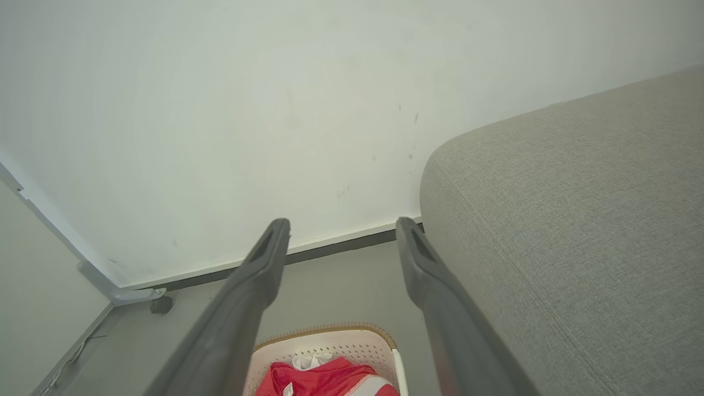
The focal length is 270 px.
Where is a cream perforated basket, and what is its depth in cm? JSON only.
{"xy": [358, 341], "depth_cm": 48.4}
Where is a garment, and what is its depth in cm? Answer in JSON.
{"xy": [338, 378], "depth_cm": 48.5}
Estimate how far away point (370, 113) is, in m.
0.649
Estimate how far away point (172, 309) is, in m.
0.951
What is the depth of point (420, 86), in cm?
61.3
